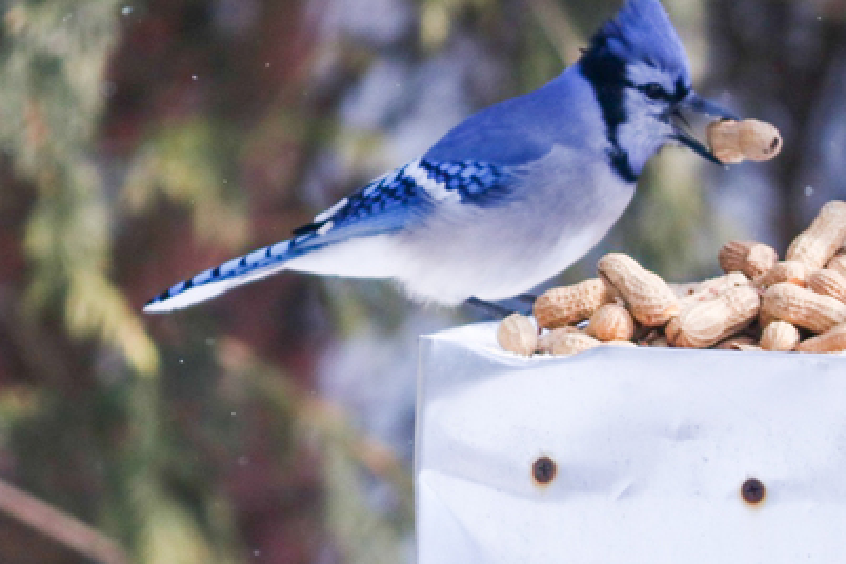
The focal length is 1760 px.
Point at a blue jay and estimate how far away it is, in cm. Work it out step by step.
Location: (504, 179)
Edge pixels: (146, 310), (689, 83)
Size in pixels = √((689 − 146)² + (310 − 83)²) = 589 px
Actual size ≈ 26.0 cm
Depth = focal length × actual size ÷ size in pixels = 1760 × 26.0 ÷ 589 = 77.7 cm
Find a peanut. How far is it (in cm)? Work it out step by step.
Location: (718, 318)
Edge pixels: (676, 339), (758, 295)
Size in pixels = √((758 − 676)² + (339 − 295)²) = 93 px
Actual size ≈ 3.5 cm
Depth = focal length × actual size ÷ size in pixels = 1760 × 3.5 ÷ 93 = 66.2 cm
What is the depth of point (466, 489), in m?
0.640
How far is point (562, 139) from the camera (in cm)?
77.7
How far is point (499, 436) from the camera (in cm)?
63.6
